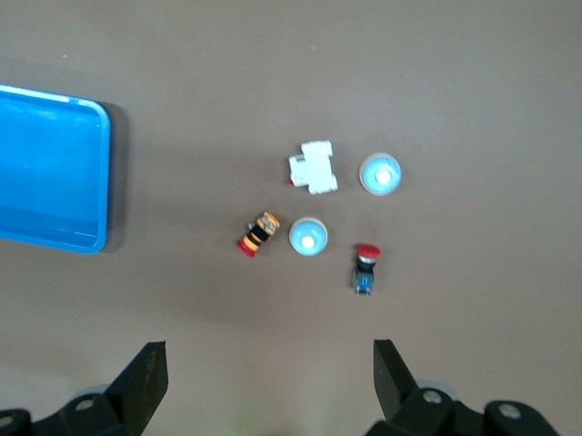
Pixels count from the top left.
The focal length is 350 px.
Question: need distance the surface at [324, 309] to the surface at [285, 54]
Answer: 433 mm

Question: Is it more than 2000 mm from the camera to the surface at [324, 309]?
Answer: no

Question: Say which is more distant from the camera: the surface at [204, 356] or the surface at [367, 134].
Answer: the surface at [204, 356]

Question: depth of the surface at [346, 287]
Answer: 620 mm

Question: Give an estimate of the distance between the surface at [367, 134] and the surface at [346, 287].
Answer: 263 mm

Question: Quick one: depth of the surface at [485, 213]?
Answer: 566 mm

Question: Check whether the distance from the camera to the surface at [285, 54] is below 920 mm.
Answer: yes

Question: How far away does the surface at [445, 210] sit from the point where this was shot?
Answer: 572 mm

